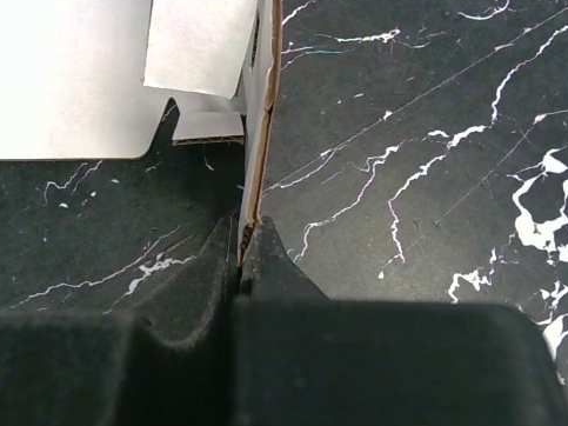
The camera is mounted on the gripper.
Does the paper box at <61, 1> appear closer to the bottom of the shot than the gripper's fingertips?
No.
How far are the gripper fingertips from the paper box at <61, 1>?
Something like 10.3 cm.
